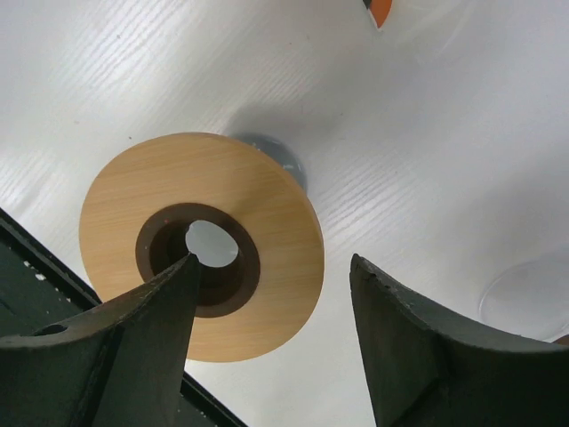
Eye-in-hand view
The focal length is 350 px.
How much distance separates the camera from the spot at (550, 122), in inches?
10.1 in

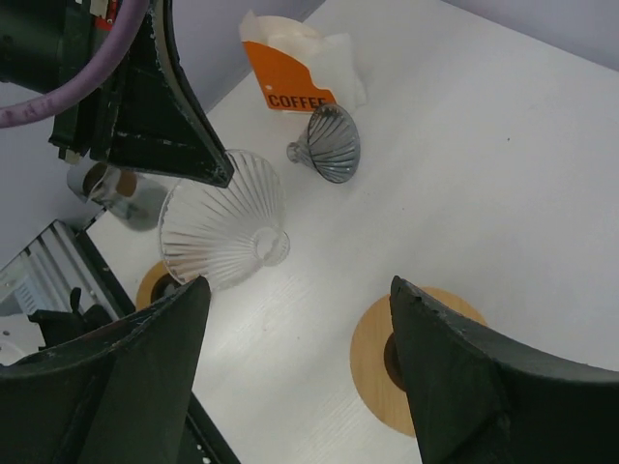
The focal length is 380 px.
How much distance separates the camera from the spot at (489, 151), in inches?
20.0 in

